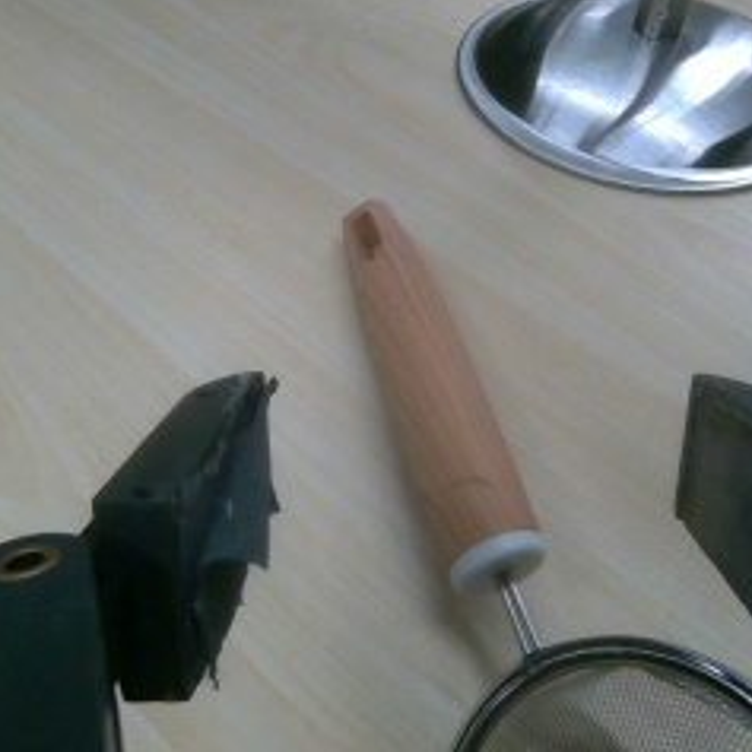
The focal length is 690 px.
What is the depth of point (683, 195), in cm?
23.2
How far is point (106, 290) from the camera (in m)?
0.20
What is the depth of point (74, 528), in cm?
15.9
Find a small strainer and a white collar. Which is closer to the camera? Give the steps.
Small strainer: pixel (439, 385), depth ≈ 16.7 cm
White collar: pixel (496, 560), depth ≈ 14.1 cm
Comparison: 14.1 < 16.7
Answer: white collar
